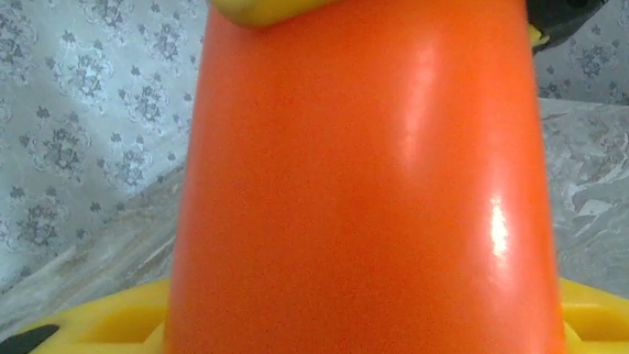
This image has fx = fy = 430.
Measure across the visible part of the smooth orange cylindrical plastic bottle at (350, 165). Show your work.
True size ≈ 4.6 cm
Opposite edges: (187, 165), (543, 165)
Apparent size = 543 - 187 = 356 px
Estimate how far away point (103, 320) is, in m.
0.065
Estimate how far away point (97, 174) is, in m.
0.519
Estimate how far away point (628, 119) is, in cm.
54.3
